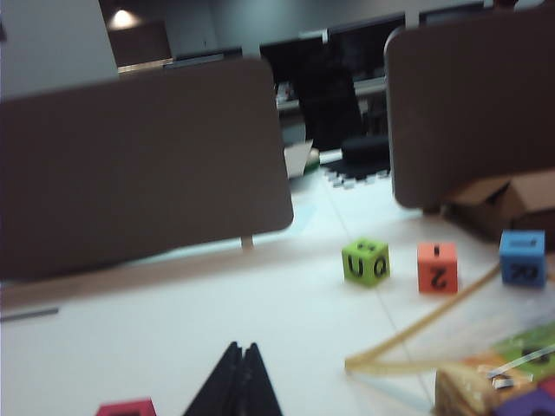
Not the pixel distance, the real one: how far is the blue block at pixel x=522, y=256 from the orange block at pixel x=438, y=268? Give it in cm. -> 10.4 centimeters
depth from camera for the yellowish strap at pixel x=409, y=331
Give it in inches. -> 18.8 inches
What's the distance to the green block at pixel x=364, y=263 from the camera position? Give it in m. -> 0.576 meters
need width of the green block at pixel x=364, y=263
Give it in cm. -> 7.0 centimeters
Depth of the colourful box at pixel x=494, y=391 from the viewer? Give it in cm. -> 30.1 centimeters
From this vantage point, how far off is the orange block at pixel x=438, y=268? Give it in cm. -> 53.8 centimeters
